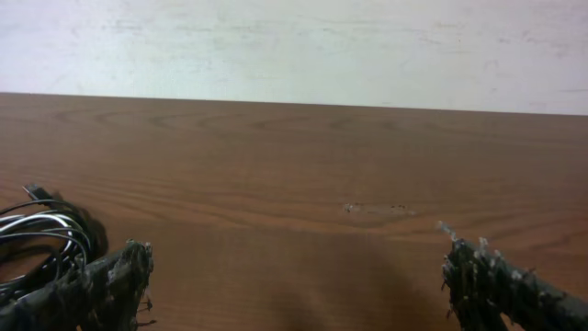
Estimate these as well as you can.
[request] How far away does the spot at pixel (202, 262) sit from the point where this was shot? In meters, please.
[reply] 0.289 meters
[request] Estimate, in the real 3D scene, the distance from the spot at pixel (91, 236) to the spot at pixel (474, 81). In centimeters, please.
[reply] 64.0 centimeters
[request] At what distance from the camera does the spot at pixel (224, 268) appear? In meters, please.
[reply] 0.283 meters
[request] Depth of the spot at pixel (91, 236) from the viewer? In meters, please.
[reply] 0.303 meters
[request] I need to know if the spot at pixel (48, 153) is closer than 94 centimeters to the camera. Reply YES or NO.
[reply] YES
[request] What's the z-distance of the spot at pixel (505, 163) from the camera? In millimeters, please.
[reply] 425 millimeters
